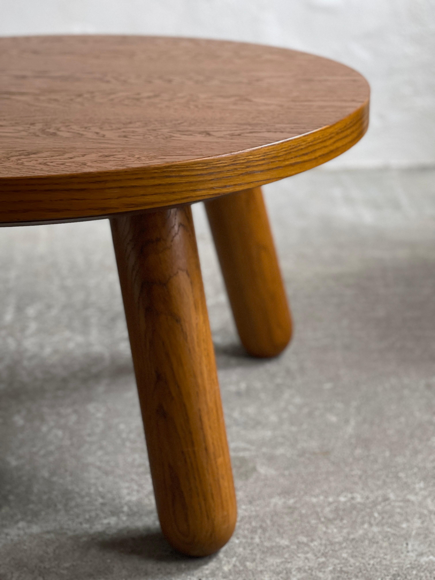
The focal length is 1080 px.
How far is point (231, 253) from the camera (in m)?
1.43
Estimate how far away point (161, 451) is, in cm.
110.4
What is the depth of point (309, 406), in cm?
139.3
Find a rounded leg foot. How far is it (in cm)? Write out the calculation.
Position in the image: (177, 378)
Endpoints: (151, 213), (203, 555)
Apparent span = sqrt((203 - 151)^2 + (555 - 213)^2) = 346 px
Real span: about 35.0 cm
Depth = focal length * real span / apparent span = 1080 * 35.0 / 346 = 109.2 cm
